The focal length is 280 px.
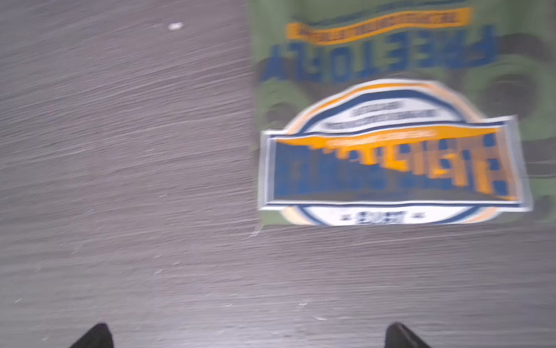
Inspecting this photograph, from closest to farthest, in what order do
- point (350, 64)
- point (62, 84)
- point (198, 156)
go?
1. point (350, 64)
2. point (198, 156)
3. point (62, 84)

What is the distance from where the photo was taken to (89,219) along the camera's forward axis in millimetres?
298

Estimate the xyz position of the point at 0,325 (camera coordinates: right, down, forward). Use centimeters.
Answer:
(-33.9, 17.2, 31.6)

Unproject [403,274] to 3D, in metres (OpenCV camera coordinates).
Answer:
(0.103, 0.078, 0.240)

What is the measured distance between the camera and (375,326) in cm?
24.3

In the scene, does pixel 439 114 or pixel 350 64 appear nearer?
pixel 439 114

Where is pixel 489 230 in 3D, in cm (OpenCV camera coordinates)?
(16.4, 4.1, 23.1)

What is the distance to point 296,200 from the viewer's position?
0.223 metres

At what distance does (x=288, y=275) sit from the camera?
10.10 inches

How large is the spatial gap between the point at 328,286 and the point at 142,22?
0.316 metres

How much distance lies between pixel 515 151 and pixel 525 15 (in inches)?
4.06

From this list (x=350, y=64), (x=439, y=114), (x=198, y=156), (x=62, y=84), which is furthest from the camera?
(x=62, y=84)

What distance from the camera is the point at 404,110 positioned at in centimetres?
22.2

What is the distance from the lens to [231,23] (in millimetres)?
278

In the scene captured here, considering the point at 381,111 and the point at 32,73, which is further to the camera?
the point at 32,73

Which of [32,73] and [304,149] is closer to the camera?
[304,149]

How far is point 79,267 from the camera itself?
298 millimetres

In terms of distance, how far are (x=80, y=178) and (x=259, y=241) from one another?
8.52 inches

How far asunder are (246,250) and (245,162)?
0.077 meters

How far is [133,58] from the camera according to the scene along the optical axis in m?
0.297

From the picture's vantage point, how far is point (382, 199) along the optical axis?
212 mm

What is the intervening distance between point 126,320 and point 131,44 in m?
0.276

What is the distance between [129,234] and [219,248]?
0.103 m
